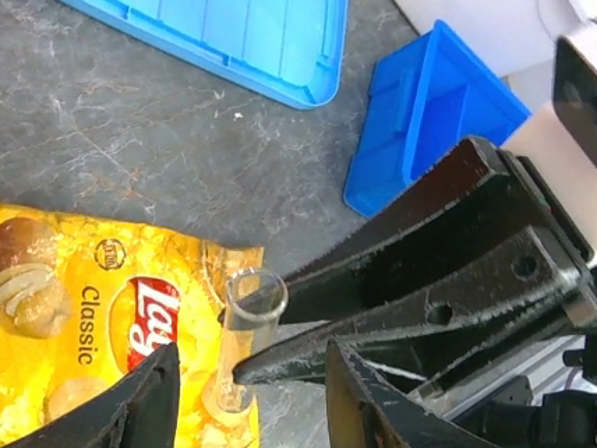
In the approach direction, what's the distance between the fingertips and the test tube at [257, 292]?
Something like 0.04 m.

